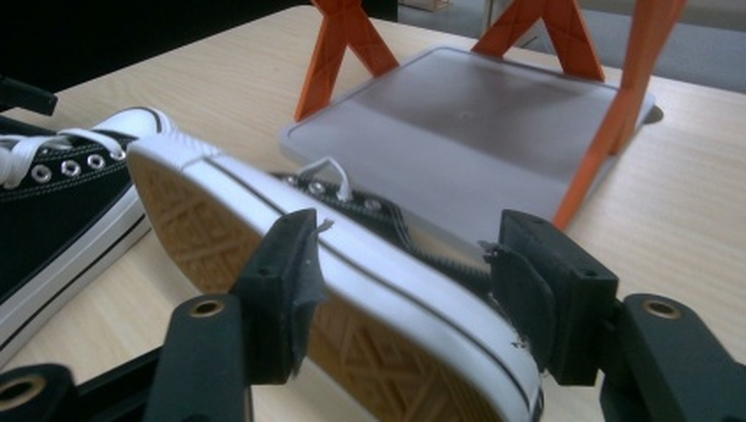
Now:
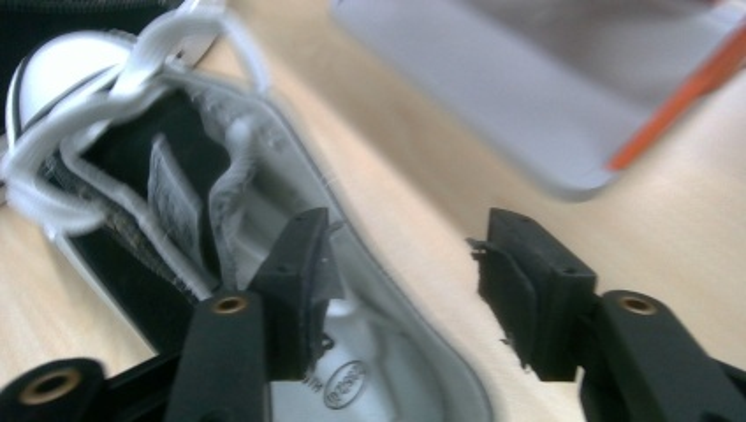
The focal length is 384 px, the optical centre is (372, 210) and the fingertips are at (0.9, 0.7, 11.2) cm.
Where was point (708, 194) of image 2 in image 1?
[647, 238]
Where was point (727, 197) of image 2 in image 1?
[663, 238]
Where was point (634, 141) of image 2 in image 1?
[565, 206]
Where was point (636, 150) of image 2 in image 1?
[572, 210]
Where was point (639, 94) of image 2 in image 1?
[559, 165]
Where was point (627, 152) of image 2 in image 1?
[565, 213]
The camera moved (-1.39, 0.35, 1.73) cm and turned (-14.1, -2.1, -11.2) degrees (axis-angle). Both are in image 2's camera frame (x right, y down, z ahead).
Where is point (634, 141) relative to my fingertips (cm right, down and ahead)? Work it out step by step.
Match in image 1: (565, 206)
Lens distortion: small
Corrected for the turn = (565, 206) rotated by (14.1, 2.1, 11.2) degrees = (594, 150)
Disparity in x = 594 − 634 = -40 px
Pixels from centre = 594 − 372 = 222 px
Depth = (focal length × move right − pixels from centre × move ahead) ÷ disparity = (384 × (-1.39) − 222 × 1.73) ÷ (-40) = (-533.76 − 384.06) ÷ (-40) = -917.82 ÷ (-40) = 22.9 cm
Right of the camera ≈ 15.8 cm
Down from the camera ≈ -4.2 cm
From the fingertips = (right, down, depth) − fingertips = (15.8, -4.2, 22.9) − (0.9, 0.7, 11.2) = (14.9, -4.9, 11.7) cm
Is that point where the fingertips would close? no
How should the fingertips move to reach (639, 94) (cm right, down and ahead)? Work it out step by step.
Match in image 1: (559, 165)
Lens distortion: small
Corrected for the turn = (559, 165) rotated by (14.1, 2.1, 11.2) degrees = (602, 106)
Disparity in x = 602 − 639 = -37 px
Pixels from centre = 602 − 372 = 230 px
Depth = (focal length × move right − pixels from centre × move ahead) ÷ disparity = (384 × (-1.39) − 230 × 1.73) ÷ (-37) = (-533.76 − 397.9) ÷ (-37) = -931.66 ÷ (-37) = 25.2 cm
Right of the camera ≈ 17.8 cm
Down from the camera ≈ -7.8 cm
From the fingertips = (right, down, depth) − fingertips = (17.8, -7.8, 25.2) − (0.9, 0.7, 11.2) = (16.9, -8.5, 14.0) cm
Is that point where the fingertips would close? no
